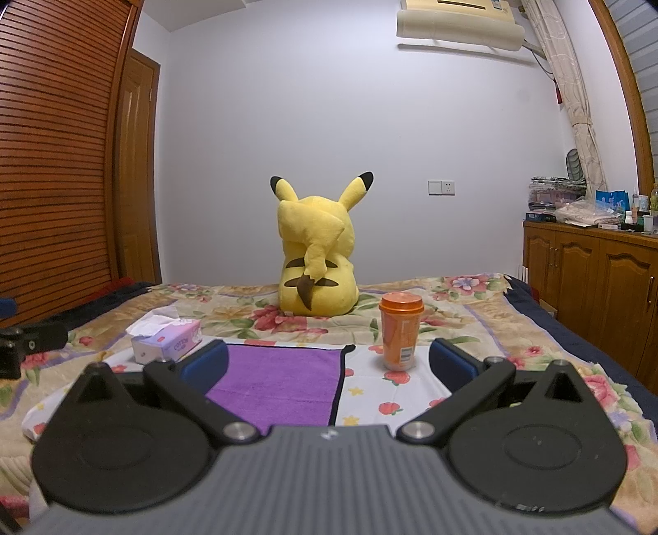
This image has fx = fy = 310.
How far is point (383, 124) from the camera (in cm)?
170.6
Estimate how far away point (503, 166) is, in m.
1.65
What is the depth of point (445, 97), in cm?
162.1
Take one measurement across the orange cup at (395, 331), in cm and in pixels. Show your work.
Real size: about 6.5 cm
Edge pixels: (382, 331), (418, 331)
Size in pixels = 418 - 382 = 36 px
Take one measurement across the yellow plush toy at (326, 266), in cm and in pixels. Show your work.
Real size: about 35.2 cm
Edge pixels: (322, 197), (329, 316)
Size in pixels = sqrt((329 - 322)^2 + (316 - 197)^2) = 119 px
